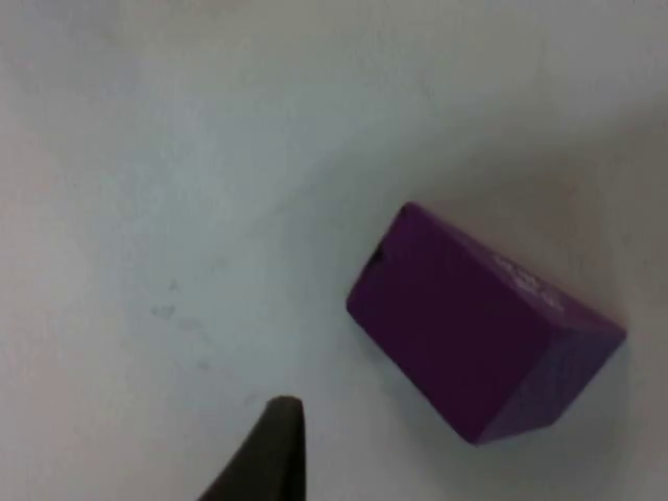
Q: At what distance from the camera does pixel 410,179 appear?
A: Maybe 0.135 metres.
Q: Need the closer of pixel 241,306 and pixel 477,347 to the camera.
A: Pixel 477,347 is closer to the camera.
Q: How far back from the lens is pixel 641,443?
A: It's 0.156 metres away.
Q: Check: pixel 565,272 nearer than 0.09 metres to camera? Write 1 for yes and 0 for no.
A: 0
